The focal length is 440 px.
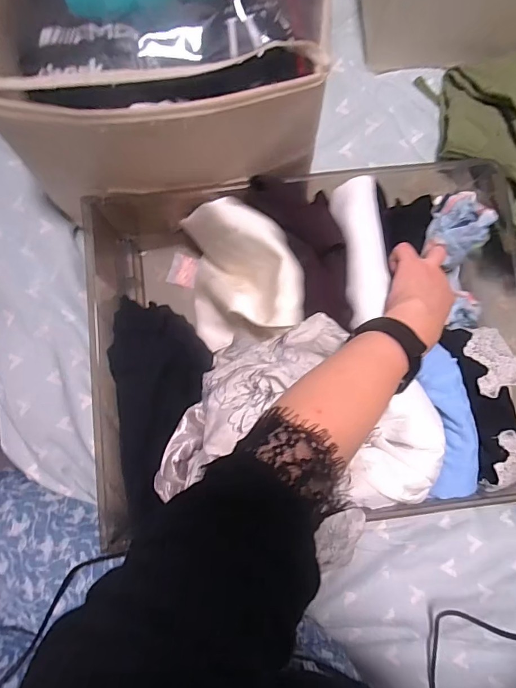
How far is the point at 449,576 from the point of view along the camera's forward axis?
51.2 cm

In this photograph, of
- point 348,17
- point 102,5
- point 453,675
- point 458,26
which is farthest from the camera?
point 348,17

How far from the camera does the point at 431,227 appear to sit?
0.481m

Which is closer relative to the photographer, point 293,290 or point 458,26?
point 293,290

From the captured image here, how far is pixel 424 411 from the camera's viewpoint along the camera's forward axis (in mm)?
442

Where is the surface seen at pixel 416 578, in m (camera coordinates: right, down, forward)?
(0.193, 0.287, 0.517)

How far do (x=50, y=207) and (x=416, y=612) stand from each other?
0.657 m

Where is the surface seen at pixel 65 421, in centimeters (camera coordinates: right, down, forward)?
(-23.1, 9.4, 52.3)

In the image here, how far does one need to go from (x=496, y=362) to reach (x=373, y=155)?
326 mm

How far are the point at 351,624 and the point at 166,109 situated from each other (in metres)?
0.585

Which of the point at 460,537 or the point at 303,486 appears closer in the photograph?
the point at 303,486

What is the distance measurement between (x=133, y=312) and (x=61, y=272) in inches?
4.84

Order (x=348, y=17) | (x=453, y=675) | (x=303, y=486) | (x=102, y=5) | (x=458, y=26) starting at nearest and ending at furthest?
(x=303, y=486) < (x=102, y=5) < (x=453, y=675) < (x=458, y=26) < (x=348, y=17)

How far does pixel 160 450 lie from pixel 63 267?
26.8 centimetres

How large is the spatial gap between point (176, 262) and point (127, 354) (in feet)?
0.526

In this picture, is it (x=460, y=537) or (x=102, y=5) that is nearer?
(x=102, y=5)

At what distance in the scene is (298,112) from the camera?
1.325ft

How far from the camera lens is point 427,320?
38.0 cm

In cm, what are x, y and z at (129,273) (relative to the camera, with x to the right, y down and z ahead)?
(-16.5, -9.0, 56.6)

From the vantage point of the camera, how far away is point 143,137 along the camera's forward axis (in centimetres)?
38.4

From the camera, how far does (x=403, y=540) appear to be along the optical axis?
510mm

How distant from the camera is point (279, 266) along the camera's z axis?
463mm

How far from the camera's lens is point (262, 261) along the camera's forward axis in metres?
0.472
